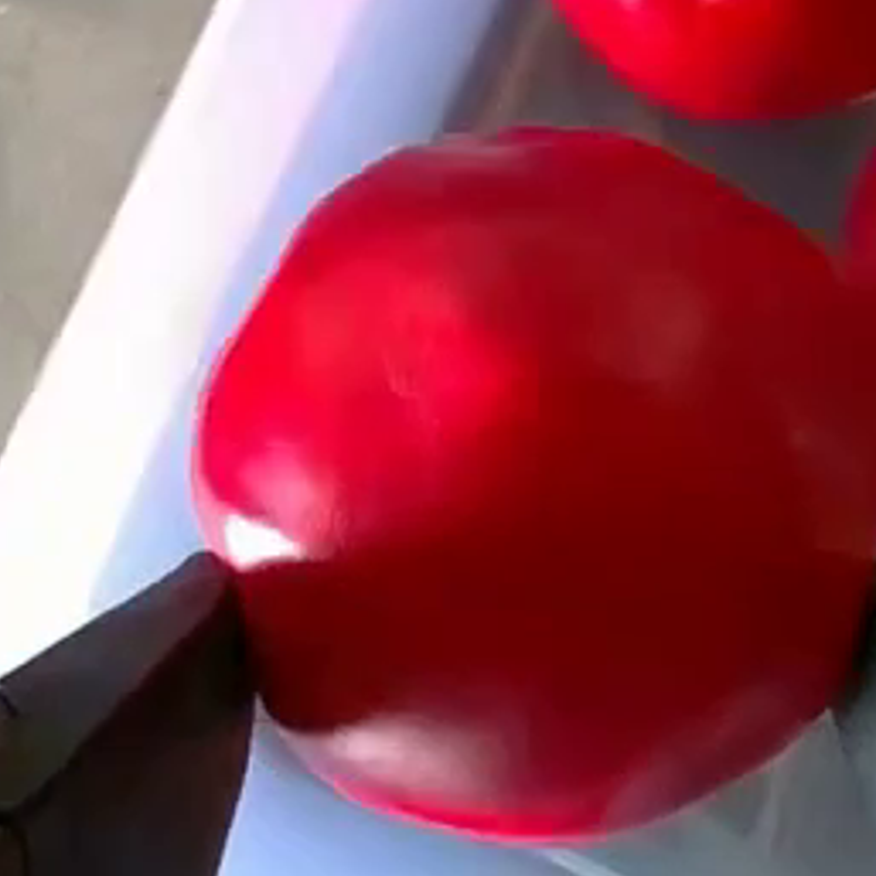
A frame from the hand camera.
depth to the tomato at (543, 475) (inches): 3.3
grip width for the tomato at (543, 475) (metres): 0.055
